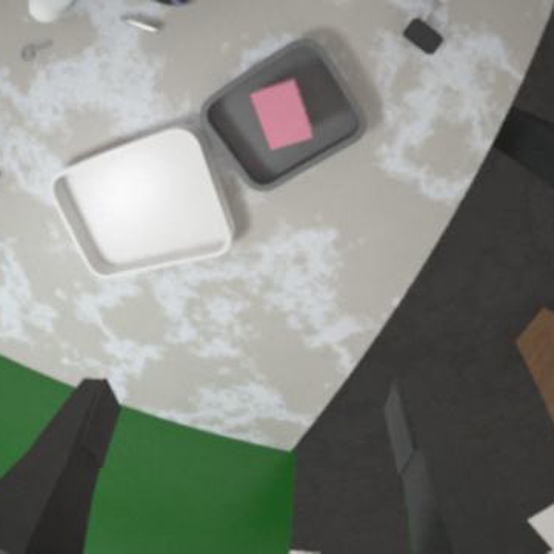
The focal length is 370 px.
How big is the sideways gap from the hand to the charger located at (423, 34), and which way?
Right by 5.6 inches
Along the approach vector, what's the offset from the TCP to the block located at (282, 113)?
10.1 inches
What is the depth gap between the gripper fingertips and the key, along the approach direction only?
12.5 inches
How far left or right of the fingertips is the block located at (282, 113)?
Right by 0.5 inches
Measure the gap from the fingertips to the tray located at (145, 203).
13.7 inches
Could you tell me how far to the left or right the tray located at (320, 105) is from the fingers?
Right by 2.0 inches
